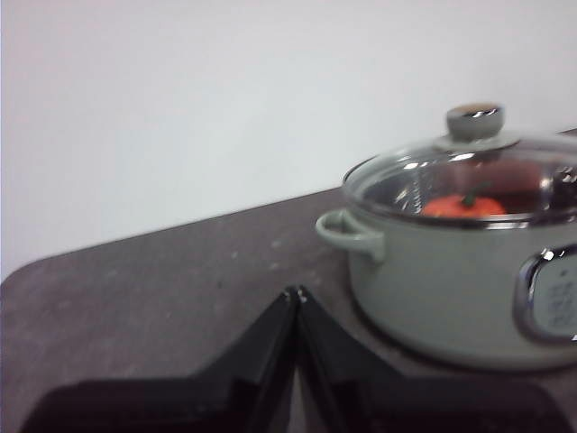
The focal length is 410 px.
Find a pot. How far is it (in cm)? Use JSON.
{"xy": [455, 227], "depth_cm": 27.8}
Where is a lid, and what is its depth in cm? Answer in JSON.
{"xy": [465, 188], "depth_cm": 43.6}
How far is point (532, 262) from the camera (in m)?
0.266
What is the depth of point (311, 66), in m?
0.774
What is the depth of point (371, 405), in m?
0.053
